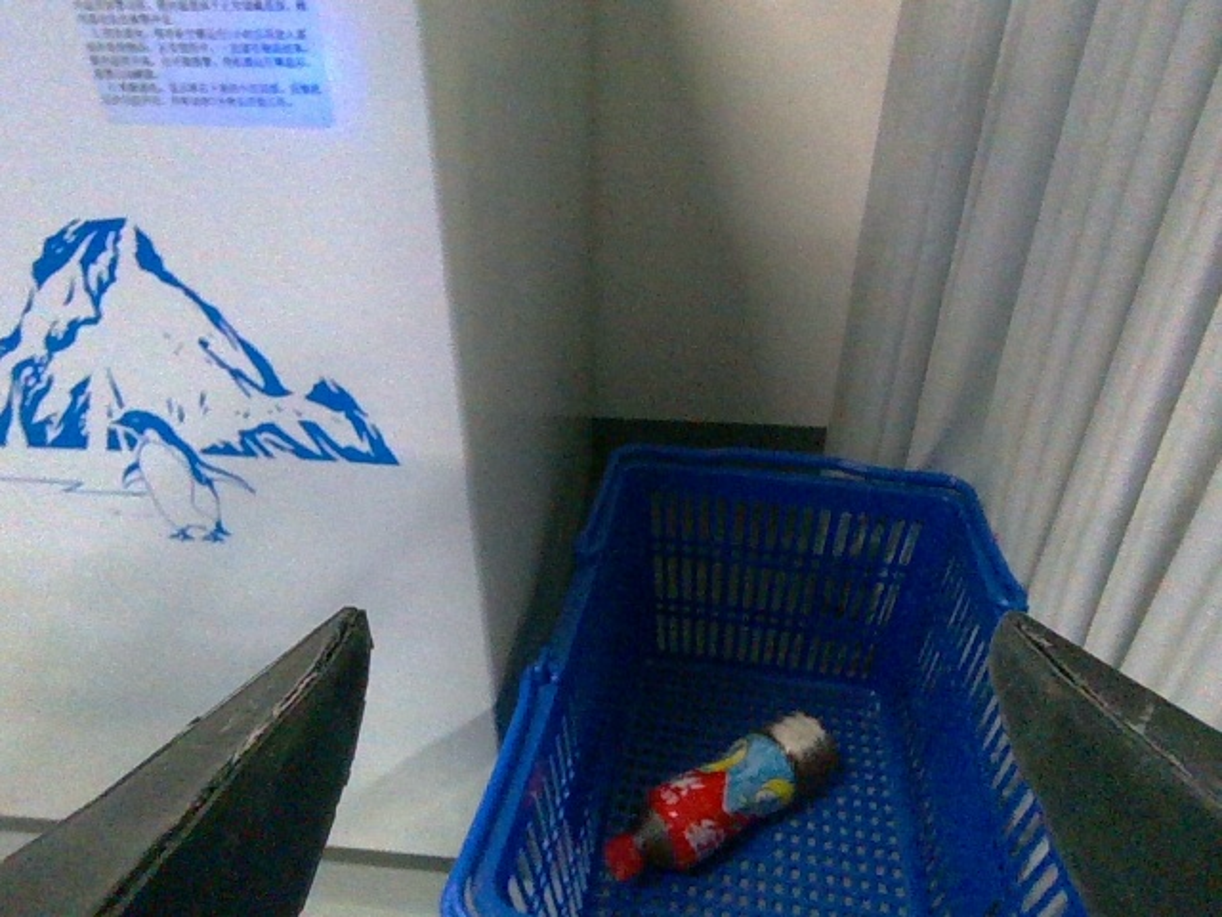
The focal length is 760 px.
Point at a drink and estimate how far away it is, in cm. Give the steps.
Position in the image: (722, 797)
Opposite edges: (607, 866), (829, 734)
Size in the image = √((829 - 607)² + (866 - 734)²) = 258 px
True size ≈ 22.1 cm
Depth = focal length × true size / size in the image = 760 × 22.1 / 258 = 65.1 cm
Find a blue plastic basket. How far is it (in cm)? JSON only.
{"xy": [802, 554], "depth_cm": 71.3}
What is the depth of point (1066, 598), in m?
0.49
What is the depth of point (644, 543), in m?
0.73
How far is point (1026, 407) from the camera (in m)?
0.52
